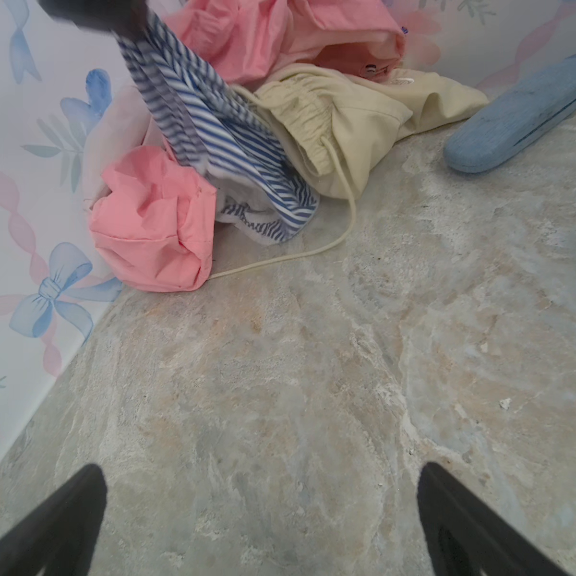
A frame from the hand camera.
[request] To place the cream-yellow cloth near (312,102) at the salmon-pink cloth near (151,222), would a person move it down or up in the picture?
[reply] down
[request] Compared with the cream drawstring, which side is the salmon-pink cloth near (151,222) on in the image, left or right?
[reply] left
[request] Does the salmon-pink cloth near (151,222) measure wider than 8 centimeters?
[reply] Yep
[request] Could you check if the striped cloth near (219,138) is to the left or right of the cream drawstring in this image?
[reply] left
[request] To put the salmon-pink cloth near (151,222) where the cream-yellow cloth near (312,102) is, should it go right or left in the photo?
[reply] right
